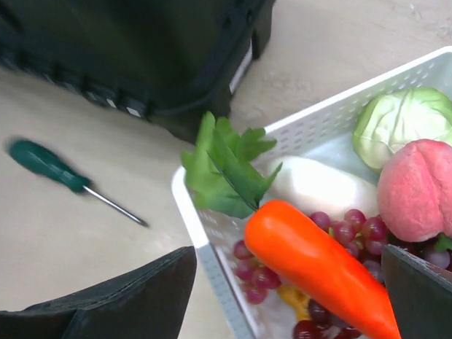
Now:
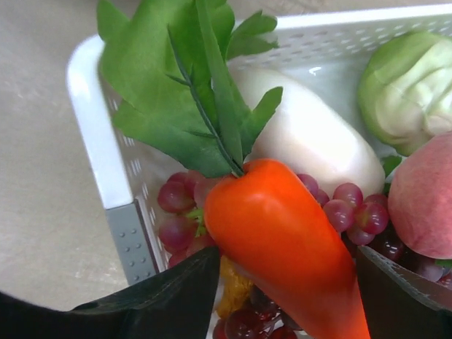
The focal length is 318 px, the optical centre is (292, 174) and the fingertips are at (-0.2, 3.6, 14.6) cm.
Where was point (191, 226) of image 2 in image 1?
[254, 264]
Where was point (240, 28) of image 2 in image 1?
[242, 140]
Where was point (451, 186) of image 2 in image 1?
[395, 182]
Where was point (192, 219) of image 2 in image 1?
[255, 260]
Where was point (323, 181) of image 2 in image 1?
[333, 213]
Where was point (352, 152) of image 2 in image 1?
[353, 189]
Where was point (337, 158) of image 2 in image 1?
[341, 196]
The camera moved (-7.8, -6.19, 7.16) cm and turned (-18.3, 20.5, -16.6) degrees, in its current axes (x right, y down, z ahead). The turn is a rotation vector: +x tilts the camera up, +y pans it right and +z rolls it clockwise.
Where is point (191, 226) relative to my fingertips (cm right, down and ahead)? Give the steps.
In image 1: (254, 264)
Lens distortion: small
With the camera's turn undone = (254, 264) rotated by (18.3, -20.5, 16.6) degrees = (120, 131)
Parallax in y = 131 − 226 = -95 px
Pixels from centre = 131 − 174 = -43 px
Depth = (focal length × move down − pixels from centre × move ahead) / parallax = (318 × (-6.19) − (-43) × 7.16) / (-95) = (-1968.42 − (-307.88)) / (-95) = -1660.54 / (-95) = 17.5 cm
Right of the camera = (x − centre x) × depth / focal length = (191 − 292) × 17.5 / 318 = -5.6 cm
Down from the camera = (y − centre y) × depth / focal length = (226 − 174) × 17.5 / 318 = 2.9 cm
Offset = (right, down, depth) − fingertips = (-5.6, 2.9, 17.5) − (-0.2, 3.6, 14.6) = (-5.4, -0.7, 2.9) cm
Would the fingertips close on that exact spot? no
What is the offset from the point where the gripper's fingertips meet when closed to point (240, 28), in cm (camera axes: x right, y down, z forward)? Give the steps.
In image 1: (242, 140)
Lens distortion: small
With the camera's turn undone = (242, 140) rotated by (18.3, -20.5, 16.6) degrees = (133, -19)
Parallax in x = 133 − 240 = -107 px
Pixels from centre = 133 − 292 = -159 px
Depth = (focal length × move right − pixels from centre × move ahead) / parallax = (318 × (-7.8) − (-159) × 7.16) / (-107) = (-2480.4 − (-1138.44)) / (-107) = -1341.96 / (-107) = 12.5 cm
Right of the camera = (x − centre x) × depth / focal length = (240 − 292) × 12.5 / 318 = -2.0 cm
Down from the camera = (y − centre y) × depth / focal length = (28 − 174) × 12.5 / 318 = -5.7 cm
Offset = (right, down, depth) − fingertips = (-2.0, -5.7, 12.5) − (-0.2, 3.6, 14.6) = (-1.8, -9.3, -2.1) cm
Would the fingertips close on that exact spot? no
